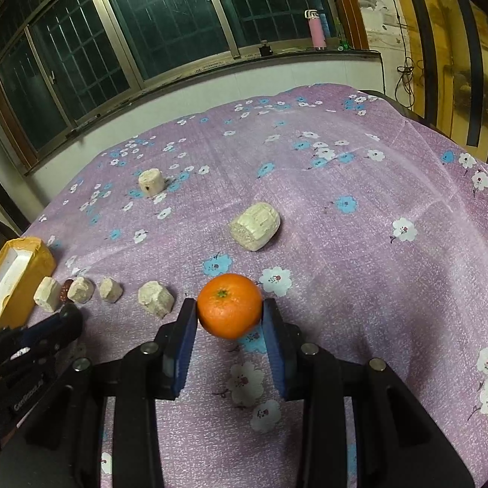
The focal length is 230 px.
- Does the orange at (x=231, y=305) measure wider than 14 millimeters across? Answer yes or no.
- Yes
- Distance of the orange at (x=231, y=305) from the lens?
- 100 millimeters
